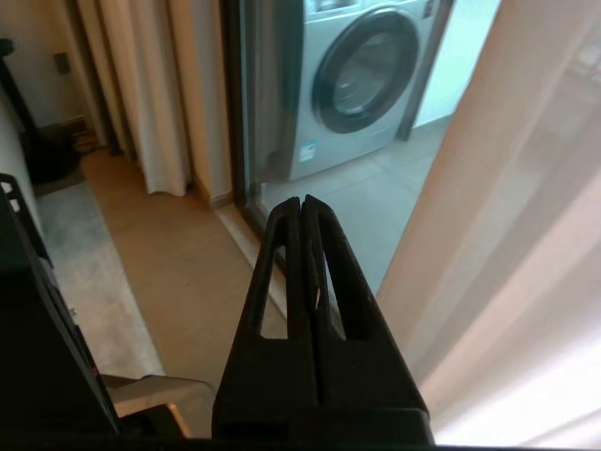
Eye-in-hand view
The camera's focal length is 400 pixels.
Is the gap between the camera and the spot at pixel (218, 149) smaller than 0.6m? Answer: no
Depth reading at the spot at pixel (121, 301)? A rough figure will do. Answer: Approximately 1.3m.
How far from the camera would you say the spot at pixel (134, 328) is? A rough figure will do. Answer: About 1.3m from the camera.
